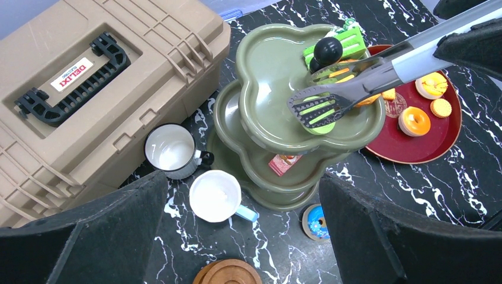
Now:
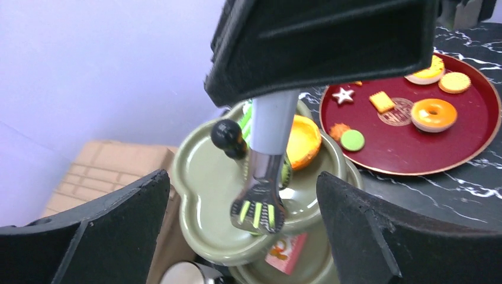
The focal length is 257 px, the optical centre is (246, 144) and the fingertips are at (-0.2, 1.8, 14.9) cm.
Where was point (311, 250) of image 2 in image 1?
[300, 167]
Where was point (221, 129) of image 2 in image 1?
[331, 46]
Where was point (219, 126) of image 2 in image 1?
[330, 43]
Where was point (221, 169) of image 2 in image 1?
[285, 70]
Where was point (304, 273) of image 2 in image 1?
[287, 180]
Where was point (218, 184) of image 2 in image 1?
[278, 82]
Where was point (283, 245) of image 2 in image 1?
[294, 156]
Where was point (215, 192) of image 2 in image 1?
[274, 88]
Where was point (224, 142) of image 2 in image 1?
[325, 57]
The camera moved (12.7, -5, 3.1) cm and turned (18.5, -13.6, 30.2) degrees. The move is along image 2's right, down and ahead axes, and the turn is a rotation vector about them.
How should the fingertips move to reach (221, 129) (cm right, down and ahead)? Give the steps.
Same point in image 1: (331, 46)
Lens distortion: small
With the camera's turn undone = (331, 46) rotated by (-18.5, 13.6, -30.2) degrees = (349, 82)
Parallax in x = 349 − 221 = 128 px
Pixels from centre = 349 − 246 = 103 px
Depth = (focal length × move right − pixels from centre × move ahead) / parallax = (257 × 12.7 − 103 × 3.1) / 128 = (3263.9 − 319.3) / 128 = 2944.6 / 128 = 23.0 cm
Right of the camera = (x − centre x) × depth / focal length = (221 − 246) × 23.0 / 257 = -2.2 cm
Down from the camera = (y − centre y) × depth / focal length = (129 − 144) × 23.0 / 257 = -1.3 cm
Offset = (right, down, depth) − fingertips = (-2.2, -1.3, 23.0) − (-0.2, 1.8, 14.9) = (-2.0, -3.1, 8.1) cm
If I closed now, would that point be between the fingertips? no
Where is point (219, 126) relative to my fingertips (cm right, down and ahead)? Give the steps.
Same point in image 1: (330, 43)
Lens distortion: small
With the camera's turn undone = (330, 43) rotated by (-18.5, 13.6, -30.2) degrees = (347, 80)
Parallax in x = 347 − 219 = 128 px
Pixels from centre = 347 − 246 = 101 px
Depth = (focal length × move right − pixels from centre × move ahead) / parallax = (257 × 12.7 − 101 × 3.1) / 128 = (3263.9 − 313.1) / 128 = 2950.8 / 128 = 23.1 cm
Right of the camera = (x − centre x) × depth / focal length = (219 − 246) × 23.1 / 257 = -2.4 cm
Down from the camera = (y − centre y) × depth / focal length = (126 − 144) × 23.1 / 257 = -1.6 cm
Offset = (right, down, depth) − fingertips = (-2.4, -1.6, 23.1) − (-0.2, 1.8, 14.9) = (-2.2, -3.4, 8.2) cm
If I closed now, would that point be between the fingertips? no
